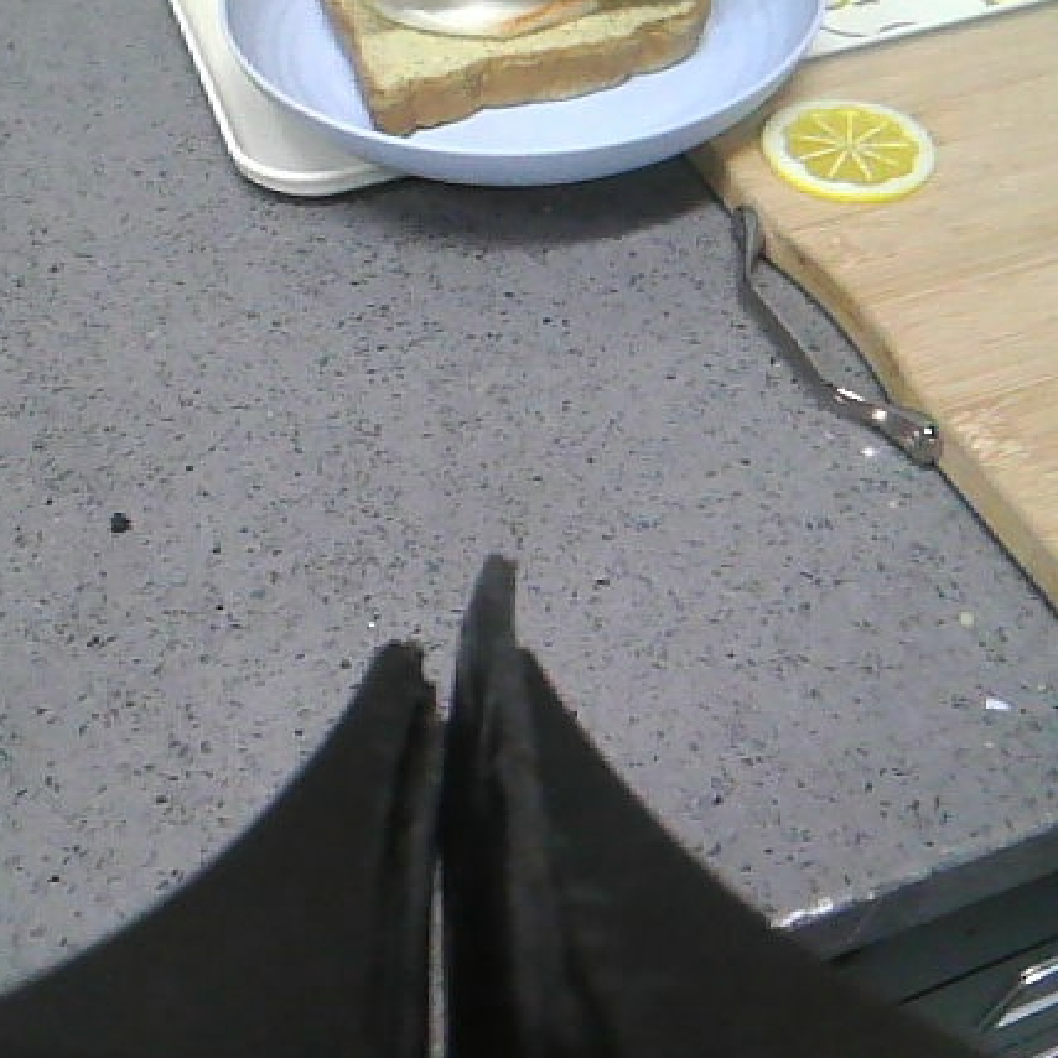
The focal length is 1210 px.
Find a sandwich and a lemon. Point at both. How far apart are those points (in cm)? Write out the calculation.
Sandwich: pixel (459, 16), depth ~ 43.6 cm
Lemon: pixel (841, 149), depth ~ 43.1 cm
Offset across the image ~ 14.4 cm
Depth offset = 43.6 - 43.1 = 0.5 cm
Straight-line distance = sqrt(offset across the image**2 + depth offset**2) = sqrt(14.4**2 + 0.5**2) = 14.4 cm
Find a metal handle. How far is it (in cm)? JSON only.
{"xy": [913, 429], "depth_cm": 35.4}
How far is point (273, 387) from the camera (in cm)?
38.2
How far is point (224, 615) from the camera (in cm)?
32.7
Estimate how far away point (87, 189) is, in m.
0.457
